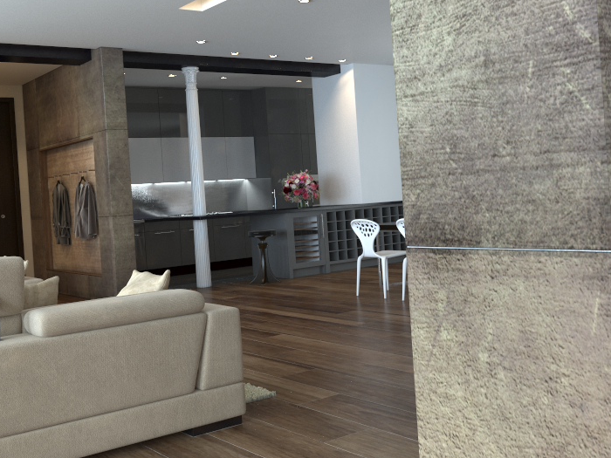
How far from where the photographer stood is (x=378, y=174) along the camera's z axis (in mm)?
11491

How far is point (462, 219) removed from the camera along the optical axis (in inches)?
63.3

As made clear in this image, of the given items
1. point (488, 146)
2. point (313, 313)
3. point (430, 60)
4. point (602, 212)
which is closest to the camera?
point (602, 212)

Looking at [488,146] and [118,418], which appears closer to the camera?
[488,146]

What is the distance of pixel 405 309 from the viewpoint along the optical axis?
728 centimetres

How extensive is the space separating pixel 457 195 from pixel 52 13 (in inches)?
256

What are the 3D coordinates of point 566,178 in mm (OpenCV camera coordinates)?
(471, -92, 1404)

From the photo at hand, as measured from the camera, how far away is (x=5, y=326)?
3.48 metres

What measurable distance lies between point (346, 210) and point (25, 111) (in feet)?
16.1

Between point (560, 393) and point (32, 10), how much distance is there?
677 centimetres

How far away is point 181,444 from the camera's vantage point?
368 centimetres

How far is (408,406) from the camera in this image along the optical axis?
13.4ft

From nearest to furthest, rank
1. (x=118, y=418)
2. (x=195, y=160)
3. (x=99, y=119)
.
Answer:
(x=118, y=418) < (x=99, y=119) < (x=195, y=160)

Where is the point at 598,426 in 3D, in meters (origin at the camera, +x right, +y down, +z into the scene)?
(0.52, 0.35, 1.40)

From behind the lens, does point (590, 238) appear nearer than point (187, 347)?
Yes

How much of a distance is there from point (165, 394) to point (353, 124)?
8096 mm

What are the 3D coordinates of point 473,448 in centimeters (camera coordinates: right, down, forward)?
(35, 46, 164)

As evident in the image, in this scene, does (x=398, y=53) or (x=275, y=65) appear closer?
(x=398, y=53)

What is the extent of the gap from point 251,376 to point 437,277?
136 inches

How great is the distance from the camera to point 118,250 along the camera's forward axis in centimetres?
899

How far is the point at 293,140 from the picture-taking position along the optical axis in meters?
13.4

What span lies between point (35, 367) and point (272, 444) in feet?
3.65

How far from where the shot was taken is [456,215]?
1620 mm
